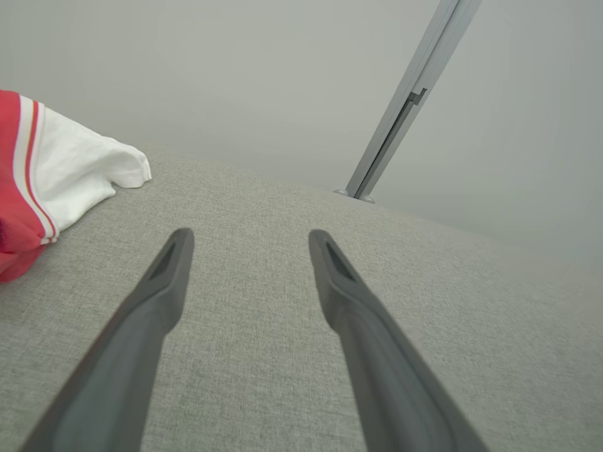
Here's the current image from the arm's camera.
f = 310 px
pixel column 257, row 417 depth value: 17.1 centimeters
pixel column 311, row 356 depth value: 21.2 centimeters
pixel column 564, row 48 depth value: 61.0 centimeters
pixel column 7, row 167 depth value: 17.5 centimeters
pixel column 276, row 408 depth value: 17.8 centimeters
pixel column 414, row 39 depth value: 59.5 centimeters
